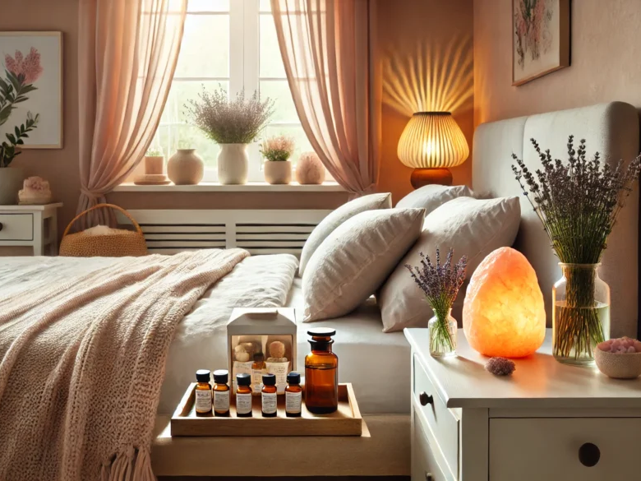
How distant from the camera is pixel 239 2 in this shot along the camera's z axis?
15.3 feet

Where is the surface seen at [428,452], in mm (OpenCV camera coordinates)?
(236, 462, 1671)

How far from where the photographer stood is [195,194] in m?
4.66

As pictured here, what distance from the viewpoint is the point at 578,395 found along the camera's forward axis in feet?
4.21

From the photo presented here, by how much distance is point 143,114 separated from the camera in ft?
14.7

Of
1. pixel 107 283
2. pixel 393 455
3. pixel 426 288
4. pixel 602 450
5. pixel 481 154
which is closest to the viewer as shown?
pixel 602 450

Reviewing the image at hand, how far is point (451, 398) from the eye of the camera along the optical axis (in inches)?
50.6

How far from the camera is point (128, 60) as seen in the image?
177 inches

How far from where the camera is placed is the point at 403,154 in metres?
4.34

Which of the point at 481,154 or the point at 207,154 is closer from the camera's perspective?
the point at 481,154

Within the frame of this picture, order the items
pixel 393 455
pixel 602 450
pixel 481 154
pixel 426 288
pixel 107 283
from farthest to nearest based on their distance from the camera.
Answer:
pixel 481 154, pixel 107 283, pixel 393 455, pixel 426 288, pixel 602 450

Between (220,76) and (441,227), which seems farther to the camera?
(220,76)

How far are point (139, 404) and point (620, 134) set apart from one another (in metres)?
1.29

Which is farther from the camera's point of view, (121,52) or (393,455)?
(121,52)

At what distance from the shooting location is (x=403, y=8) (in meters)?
4.60

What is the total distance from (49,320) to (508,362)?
124cm

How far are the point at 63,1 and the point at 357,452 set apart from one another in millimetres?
3716

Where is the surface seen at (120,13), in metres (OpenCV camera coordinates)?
(-1.16, -1.31, 4.49)

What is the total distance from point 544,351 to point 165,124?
3603 millimetres

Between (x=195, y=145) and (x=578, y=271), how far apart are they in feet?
12.0

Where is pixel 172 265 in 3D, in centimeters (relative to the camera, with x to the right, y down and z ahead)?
(-57, 10, 296)

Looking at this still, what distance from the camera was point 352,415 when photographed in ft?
5.41

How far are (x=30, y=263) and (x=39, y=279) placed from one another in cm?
44
